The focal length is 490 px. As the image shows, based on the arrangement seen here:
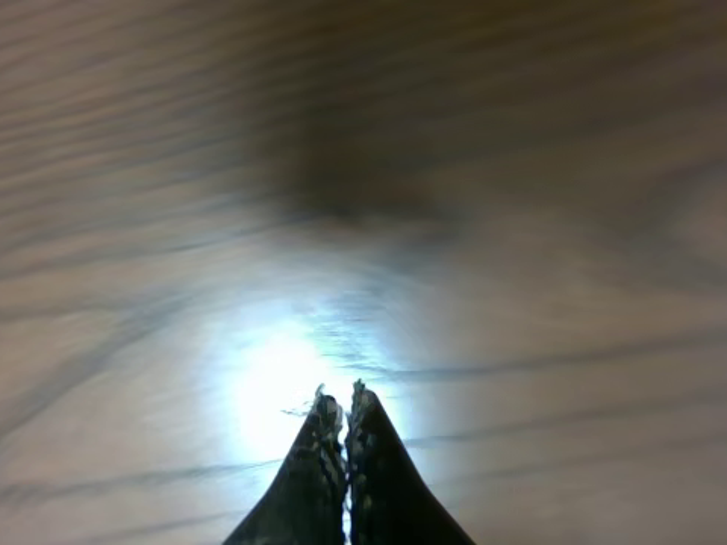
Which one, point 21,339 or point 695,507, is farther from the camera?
point 695,507

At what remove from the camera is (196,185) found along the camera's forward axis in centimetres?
14.0

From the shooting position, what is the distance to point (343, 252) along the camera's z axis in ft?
0.479

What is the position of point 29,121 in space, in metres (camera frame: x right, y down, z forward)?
(-0.096, -0.043, 0.134)

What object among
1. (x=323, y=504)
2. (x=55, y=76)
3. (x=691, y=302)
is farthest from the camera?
(x=691, y=302)

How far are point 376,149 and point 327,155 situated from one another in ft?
0.045

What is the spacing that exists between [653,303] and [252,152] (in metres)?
0.127

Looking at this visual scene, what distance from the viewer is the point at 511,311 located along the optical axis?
0.498 feet

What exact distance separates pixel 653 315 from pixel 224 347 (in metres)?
0.132

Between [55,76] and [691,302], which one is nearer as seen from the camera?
[55,76]

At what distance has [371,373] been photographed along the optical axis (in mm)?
156

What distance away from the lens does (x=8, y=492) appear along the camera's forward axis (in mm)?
164

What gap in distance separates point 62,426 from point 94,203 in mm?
77

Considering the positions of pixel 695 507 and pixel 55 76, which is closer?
pixel 55 76

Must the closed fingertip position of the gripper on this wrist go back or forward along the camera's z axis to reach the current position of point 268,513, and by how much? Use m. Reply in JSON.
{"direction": "back", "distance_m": 0.036}

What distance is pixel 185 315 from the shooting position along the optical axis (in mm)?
150

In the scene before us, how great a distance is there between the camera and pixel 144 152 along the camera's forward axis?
13.7cm

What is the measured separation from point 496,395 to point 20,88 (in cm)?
16.8

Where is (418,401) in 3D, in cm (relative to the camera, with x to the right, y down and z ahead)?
(1.7, 4.1, 15.8)

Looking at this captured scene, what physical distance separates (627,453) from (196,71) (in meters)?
0.178

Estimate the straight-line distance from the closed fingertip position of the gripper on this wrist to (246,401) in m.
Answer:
0.070

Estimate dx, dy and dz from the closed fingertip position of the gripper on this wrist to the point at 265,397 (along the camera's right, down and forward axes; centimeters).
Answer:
(-2.6, 0.6, 6.2)

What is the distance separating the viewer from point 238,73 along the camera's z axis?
0.133 meters

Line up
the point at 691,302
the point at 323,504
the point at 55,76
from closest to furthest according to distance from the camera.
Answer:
the point at 323,504, the point at 55,76, the point at 691,302

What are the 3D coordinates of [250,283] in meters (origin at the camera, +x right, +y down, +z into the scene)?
(-0.034, 0.003, 0.148)

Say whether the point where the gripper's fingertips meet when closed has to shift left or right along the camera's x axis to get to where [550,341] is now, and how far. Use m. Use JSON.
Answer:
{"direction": "right", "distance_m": 0.063}

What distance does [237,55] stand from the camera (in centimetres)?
13.2
